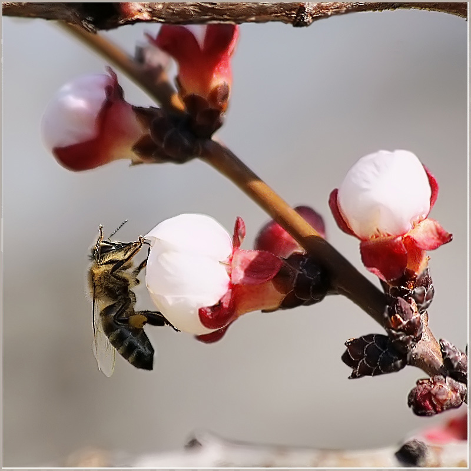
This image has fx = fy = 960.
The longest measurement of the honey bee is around 1.5 centimeters.
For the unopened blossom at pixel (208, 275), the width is 1.0 centimeters.
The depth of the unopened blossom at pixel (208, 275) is 8.1 centimeters.
